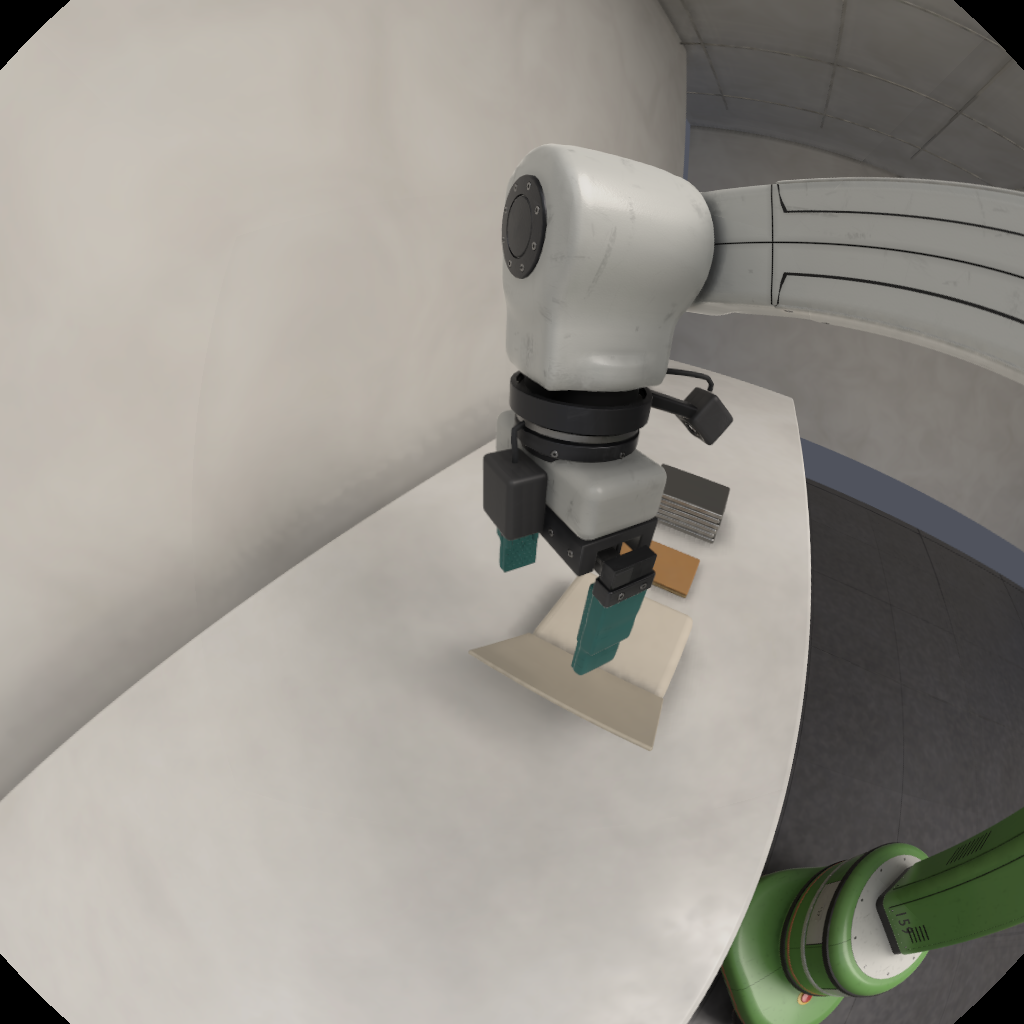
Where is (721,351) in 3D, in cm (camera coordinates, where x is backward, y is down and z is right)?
(-356.7, -164.1, 214.2)

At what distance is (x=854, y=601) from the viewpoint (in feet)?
5.41

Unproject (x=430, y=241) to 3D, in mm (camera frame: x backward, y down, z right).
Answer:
(-674, -536, -162)

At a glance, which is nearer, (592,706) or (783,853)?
(592,706)

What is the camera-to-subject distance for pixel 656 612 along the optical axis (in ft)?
1.47

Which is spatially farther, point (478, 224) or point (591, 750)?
point (478, 224)

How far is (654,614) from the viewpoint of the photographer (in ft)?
1.47

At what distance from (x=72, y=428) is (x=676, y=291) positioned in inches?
24.87

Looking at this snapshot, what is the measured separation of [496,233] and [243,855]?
1.17m

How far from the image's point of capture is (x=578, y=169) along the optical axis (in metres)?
0.10

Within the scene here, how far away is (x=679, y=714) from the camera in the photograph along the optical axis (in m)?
0.39

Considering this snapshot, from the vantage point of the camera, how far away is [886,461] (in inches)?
115.39

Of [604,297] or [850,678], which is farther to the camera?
[850,678]

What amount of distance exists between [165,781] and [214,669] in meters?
0.16

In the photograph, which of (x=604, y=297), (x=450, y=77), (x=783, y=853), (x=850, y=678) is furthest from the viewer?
(x=850, y=678)

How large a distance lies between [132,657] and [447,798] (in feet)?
1.86

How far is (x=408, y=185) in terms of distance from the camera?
565 millimetres

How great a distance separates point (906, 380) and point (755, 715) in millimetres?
4366

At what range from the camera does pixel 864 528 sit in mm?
2200

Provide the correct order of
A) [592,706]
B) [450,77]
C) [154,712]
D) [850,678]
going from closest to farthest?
[592,706]
[154,712]
[450,77]
[850,678]

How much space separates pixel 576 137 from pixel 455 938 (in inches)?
65.41

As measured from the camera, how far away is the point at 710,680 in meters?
0.42

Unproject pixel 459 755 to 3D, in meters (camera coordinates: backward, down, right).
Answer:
(-0.352, 0.241, -0.052)
